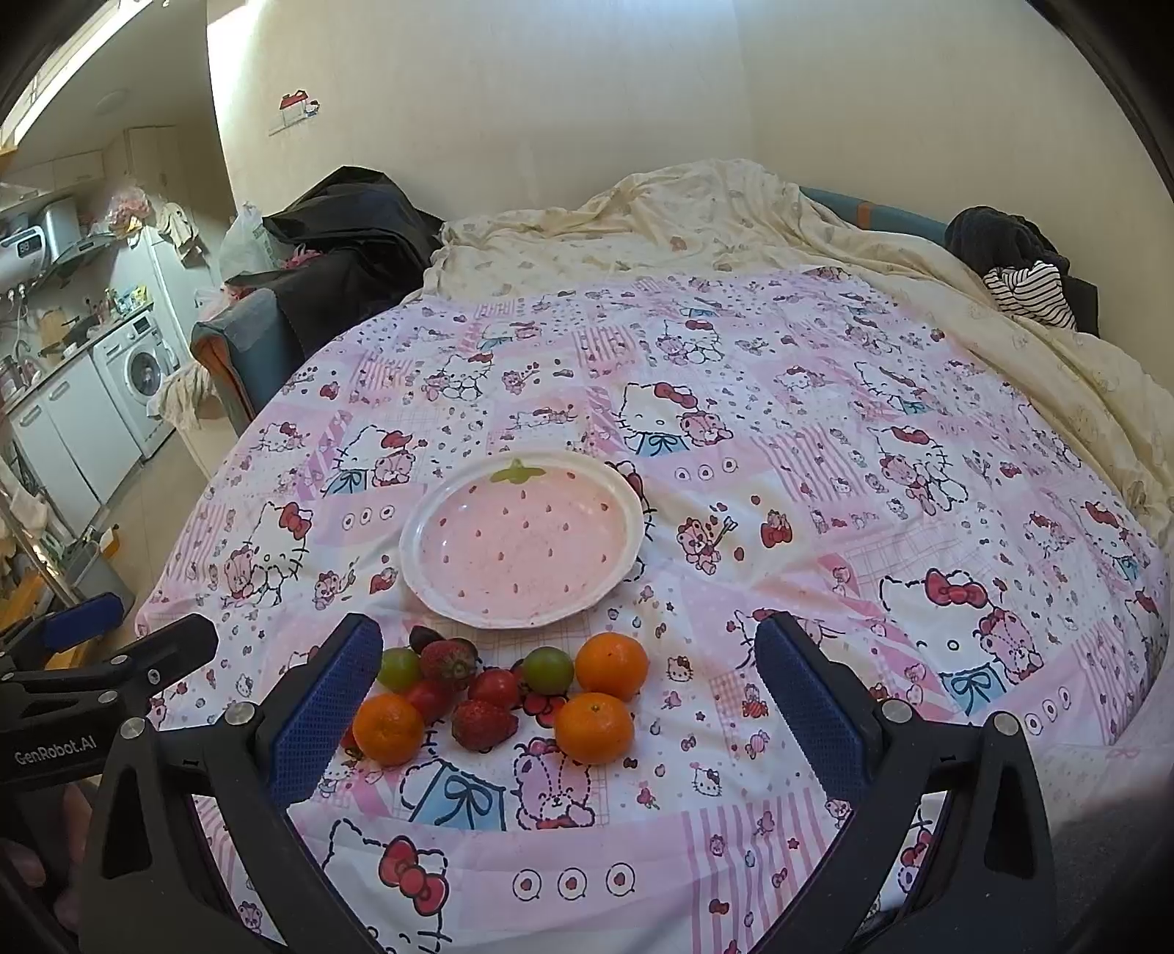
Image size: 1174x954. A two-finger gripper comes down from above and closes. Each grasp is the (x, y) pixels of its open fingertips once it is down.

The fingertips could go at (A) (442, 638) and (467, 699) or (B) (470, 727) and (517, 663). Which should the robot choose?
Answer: A

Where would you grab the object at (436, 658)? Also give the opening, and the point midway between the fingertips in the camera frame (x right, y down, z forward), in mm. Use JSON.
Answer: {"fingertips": [[412, 636], [500, 696]], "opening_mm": 81, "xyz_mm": [-74, 113, 268]}

